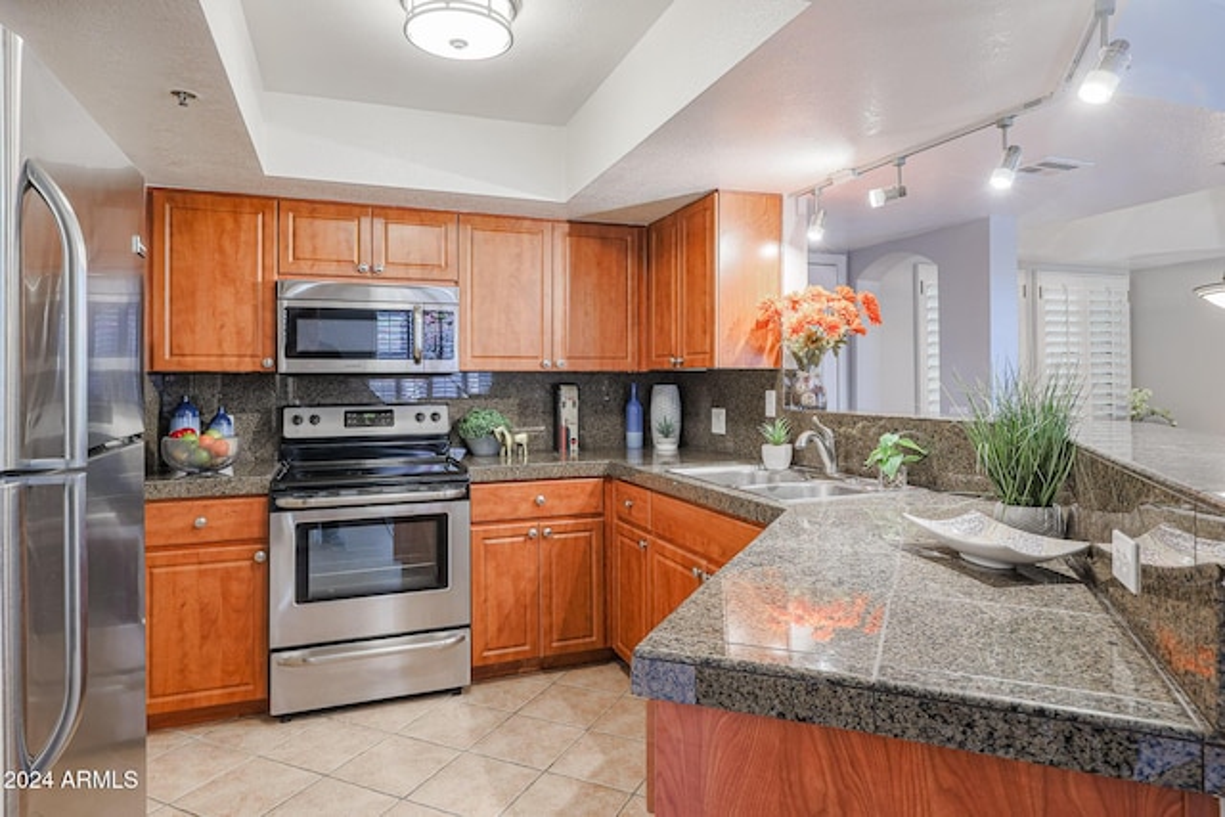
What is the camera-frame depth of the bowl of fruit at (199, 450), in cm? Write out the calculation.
Opposite edges: (161, 456), (238, 450)
Real size parallel to the image plane ≈ 30.2 cm
Size in the image = √((238 - 161)² + (456 - 450)²) = 77 px
Focal length ≈ 720 px
Distance from the camera = focal length · real size / size in the image = 720 · 30.2 / 77 = 282.4 cm
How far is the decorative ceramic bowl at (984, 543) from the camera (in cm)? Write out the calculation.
Opposite edges: (903, 514), (1059, 558)
Real size parallel to the image plane ≈ 30.8 cm
Size in the image = √((1059 - 903)² + (558 - 514)²) = 162 px
Distance from the camera = focal length · real size / size in the image = 720 · 30.8 / 162 = 136.9 cm
